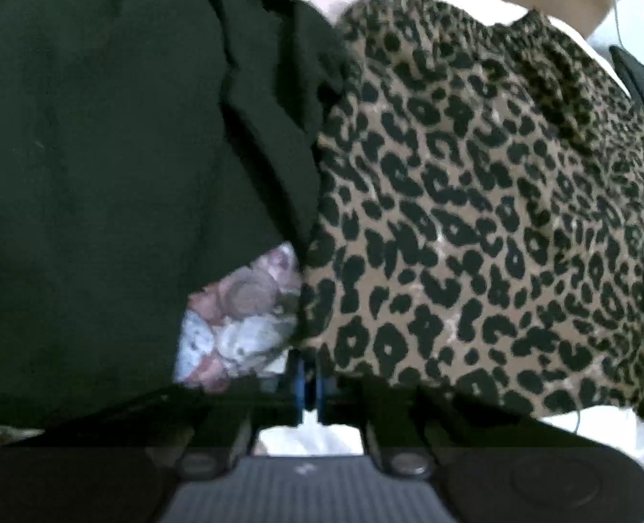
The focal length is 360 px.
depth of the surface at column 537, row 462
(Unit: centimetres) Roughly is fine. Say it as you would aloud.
Five centimetres

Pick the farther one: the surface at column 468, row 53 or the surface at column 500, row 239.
The surface at column 468, row 53

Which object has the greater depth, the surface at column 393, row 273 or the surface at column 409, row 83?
The surface at column 409, row 83

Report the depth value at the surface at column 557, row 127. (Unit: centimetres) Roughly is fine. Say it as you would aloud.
Twenty-five centimetres

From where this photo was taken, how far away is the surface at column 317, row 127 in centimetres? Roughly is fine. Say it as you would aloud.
Sixteen centimetres

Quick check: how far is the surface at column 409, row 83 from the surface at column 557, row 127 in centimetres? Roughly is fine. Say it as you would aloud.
Fifteen centimetres

